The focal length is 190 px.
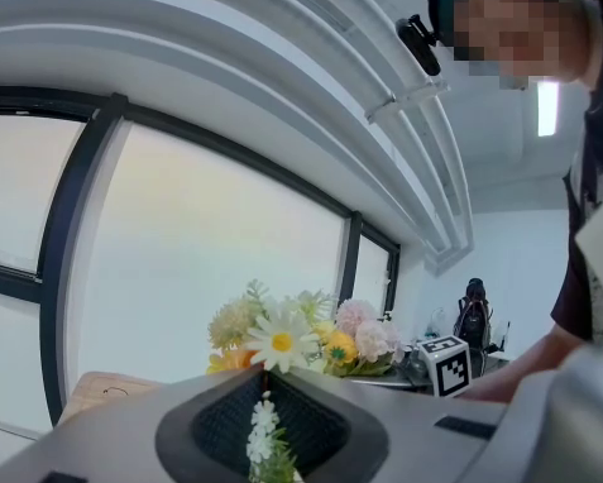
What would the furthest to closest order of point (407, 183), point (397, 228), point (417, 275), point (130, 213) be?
point (417, 275), point (397, 228), point (407, 183), point (130, 213)

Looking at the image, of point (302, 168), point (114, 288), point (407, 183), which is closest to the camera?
point (114, 288)

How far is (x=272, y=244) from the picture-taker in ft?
3.53

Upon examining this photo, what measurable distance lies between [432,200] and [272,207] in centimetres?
132.0

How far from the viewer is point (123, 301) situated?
53.6cm

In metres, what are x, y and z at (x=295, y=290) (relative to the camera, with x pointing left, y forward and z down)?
(0.034, 1.166, 0.303)

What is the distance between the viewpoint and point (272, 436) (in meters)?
0.08

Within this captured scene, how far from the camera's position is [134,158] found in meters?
0.62

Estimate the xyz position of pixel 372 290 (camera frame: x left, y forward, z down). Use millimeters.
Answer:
(-671, 1744, 438)

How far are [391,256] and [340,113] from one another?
156.5 centimetres

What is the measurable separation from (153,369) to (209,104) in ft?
3.91

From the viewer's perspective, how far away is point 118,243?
55.4cm

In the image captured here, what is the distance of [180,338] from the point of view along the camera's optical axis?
67.6 cm

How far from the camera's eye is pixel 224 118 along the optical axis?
0.74 metres

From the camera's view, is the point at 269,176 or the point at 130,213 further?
the point at 269,176

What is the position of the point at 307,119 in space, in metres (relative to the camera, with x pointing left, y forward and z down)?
(-0.049, 0.887, -0.597)

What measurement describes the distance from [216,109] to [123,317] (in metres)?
0.97

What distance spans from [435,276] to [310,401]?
119.03 inches

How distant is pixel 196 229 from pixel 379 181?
121.0 cm

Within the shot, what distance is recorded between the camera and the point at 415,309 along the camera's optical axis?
1.78 m

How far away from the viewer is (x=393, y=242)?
6.566ft

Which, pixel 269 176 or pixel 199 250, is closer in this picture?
pixel 199 250

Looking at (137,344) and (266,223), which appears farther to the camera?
(266,223)
